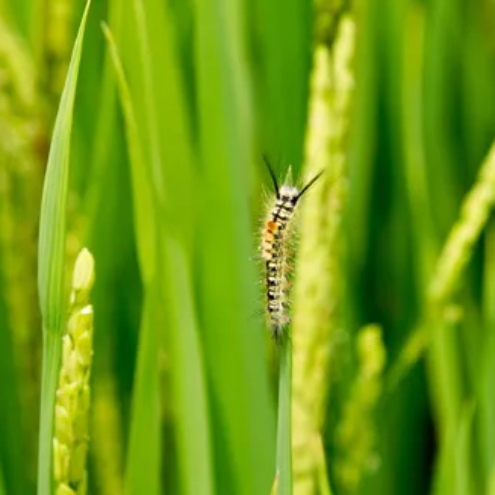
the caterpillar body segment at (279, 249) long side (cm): 3
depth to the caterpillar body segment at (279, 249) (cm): 29
